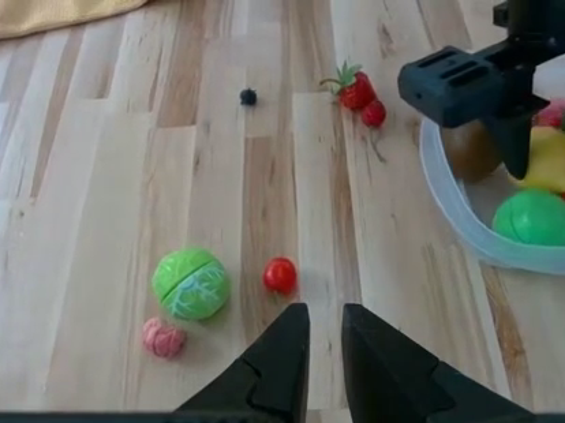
To keep a tool well away from the strawberry at 358,93, on which side of the green ball should it wait, left or right in the image? left
If you cut the photo in half but wanted to keep the green ball, which half would you keep, right or left? left
